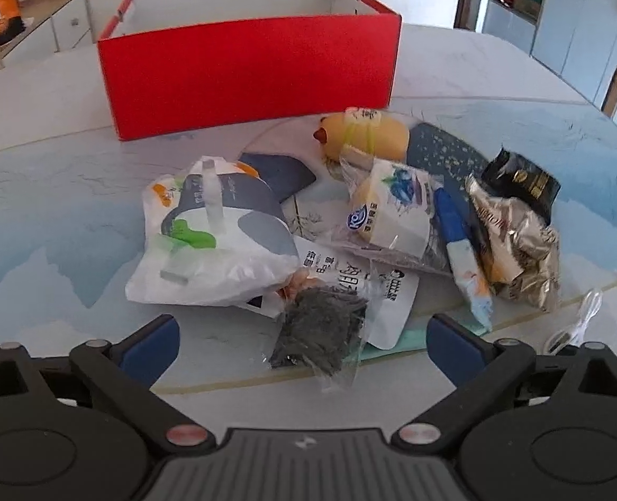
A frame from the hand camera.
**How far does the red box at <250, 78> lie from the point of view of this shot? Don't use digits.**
Fourteen inches.

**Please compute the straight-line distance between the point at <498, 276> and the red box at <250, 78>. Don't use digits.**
Eleven inches.

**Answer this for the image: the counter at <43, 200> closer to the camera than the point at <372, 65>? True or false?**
True.

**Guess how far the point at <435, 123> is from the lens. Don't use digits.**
Sixteen inches.

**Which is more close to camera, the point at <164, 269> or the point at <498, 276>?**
The point at <164, 269>.

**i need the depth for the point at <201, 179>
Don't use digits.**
Ten inches.

